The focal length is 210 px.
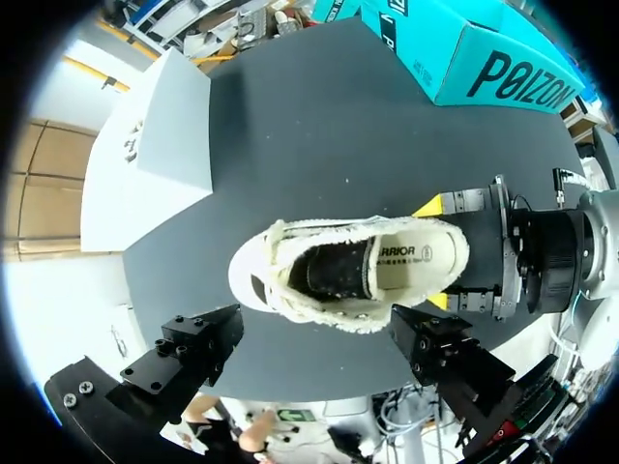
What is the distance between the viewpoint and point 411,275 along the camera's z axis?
0.633ft

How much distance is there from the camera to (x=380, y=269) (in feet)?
0.67

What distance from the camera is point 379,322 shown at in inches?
5.06

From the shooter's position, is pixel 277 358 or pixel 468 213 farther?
pixel 277 358

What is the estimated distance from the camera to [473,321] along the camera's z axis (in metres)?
0.20

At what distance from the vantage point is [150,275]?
1.061ft

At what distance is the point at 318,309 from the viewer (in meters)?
0.15

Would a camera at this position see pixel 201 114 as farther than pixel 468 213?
Yes

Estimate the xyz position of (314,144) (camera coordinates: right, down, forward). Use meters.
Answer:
(-0.001, -0.123, 0.248)

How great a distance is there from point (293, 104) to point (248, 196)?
154 mm

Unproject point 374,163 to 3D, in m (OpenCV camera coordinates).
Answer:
(0.072, -0.091, 0.231)

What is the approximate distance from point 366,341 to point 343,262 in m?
0.13

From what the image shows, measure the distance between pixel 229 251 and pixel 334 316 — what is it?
0.629 feet

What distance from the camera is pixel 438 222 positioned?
0.17 metres

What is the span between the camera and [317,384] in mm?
241

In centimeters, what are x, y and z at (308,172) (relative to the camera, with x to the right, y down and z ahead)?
(-1.0, -8.3, 25.0)

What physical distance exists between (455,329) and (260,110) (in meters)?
0.35

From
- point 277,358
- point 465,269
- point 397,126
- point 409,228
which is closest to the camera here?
point 409,228

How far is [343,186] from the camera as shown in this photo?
239 millimetres

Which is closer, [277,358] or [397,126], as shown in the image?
[397,126]

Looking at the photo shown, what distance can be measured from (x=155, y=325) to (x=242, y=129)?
449 mm

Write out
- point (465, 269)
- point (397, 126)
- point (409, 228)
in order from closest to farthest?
point (409, 228) → point (465, 269) → point (397, 126)

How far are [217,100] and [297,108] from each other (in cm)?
18.4
